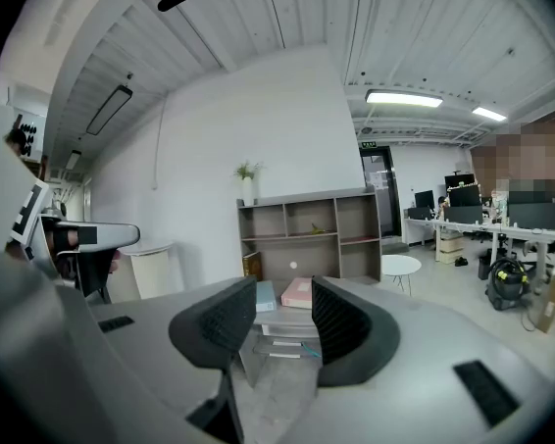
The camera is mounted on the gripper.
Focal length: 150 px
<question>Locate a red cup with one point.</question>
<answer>This image doesn't seem to have a red cup in it.</answer>
<question>Let me know the depth of the pink box. Use m.</question>
<answer>Around 0.755 m.</answer>
<question>how far away is the spot at 317,147 from the camera in this shot
Use m.</question>
<answer>The spot at 317,147 sits about 0.942 m away.</answer>
<question>Give a pixel on a blue box, and its distance along the optical axis in m.</question>
<answer>264,296, 0.749 m</answer>
